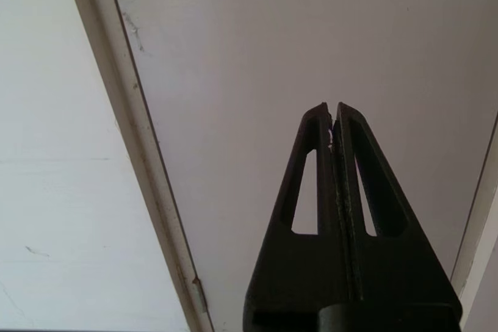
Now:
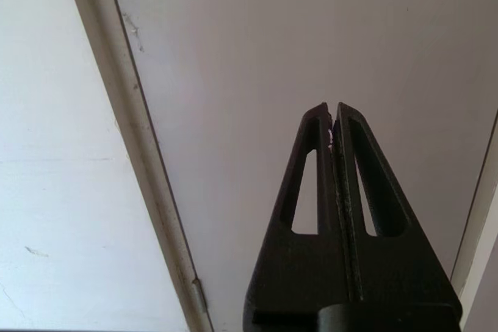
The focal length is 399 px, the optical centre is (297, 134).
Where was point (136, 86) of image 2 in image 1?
[136, 86]
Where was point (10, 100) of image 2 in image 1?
[9, 100]
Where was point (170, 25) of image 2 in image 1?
[170, 25]
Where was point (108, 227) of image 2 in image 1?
[108, 227]
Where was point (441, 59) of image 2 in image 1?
[442, 59]
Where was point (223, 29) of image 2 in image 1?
[223, 29]
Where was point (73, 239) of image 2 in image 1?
[73, 239]
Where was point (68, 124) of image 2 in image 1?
[67, 124]
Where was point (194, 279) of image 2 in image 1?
[195, 279]
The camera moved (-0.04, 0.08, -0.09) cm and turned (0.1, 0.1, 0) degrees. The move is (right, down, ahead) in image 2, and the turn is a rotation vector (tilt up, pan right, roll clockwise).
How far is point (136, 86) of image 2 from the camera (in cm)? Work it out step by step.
Same point in image 1: (136, 86)
Lens distortion: small
With the camera's turn undone = (136, 86) rotated by (-0.1, -0.1, 0) degrees = (135, 87)
Disparity in x = 135 - 136 = -1 px, too small to triangulate
Estimated depth: about 56.7 cm
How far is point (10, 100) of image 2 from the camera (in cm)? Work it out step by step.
Same point in image 1: (9, 100)
Lens distortion: small
With the camera's turn undone = (9, 100) rotated by (-0.1, -0.1, 0) degrees = (8, 101)
Disparity in x = 8 - 10 = -2 px, too small to triangulate
Estimated depth: about 54.6 cm
